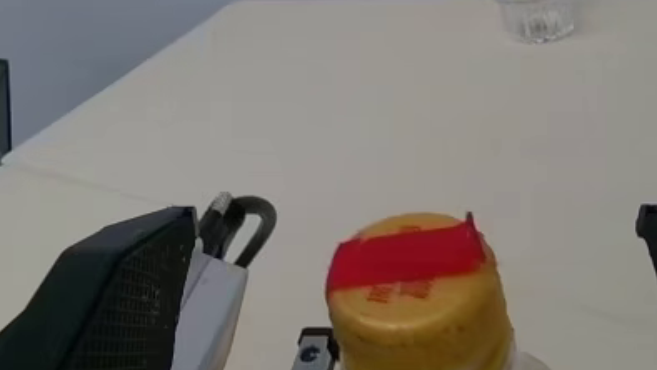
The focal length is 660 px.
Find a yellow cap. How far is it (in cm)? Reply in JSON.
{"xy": [424, 344], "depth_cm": 9.5}
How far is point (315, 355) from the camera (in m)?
0.202
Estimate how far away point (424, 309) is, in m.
0.096
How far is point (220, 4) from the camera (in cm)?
91.1
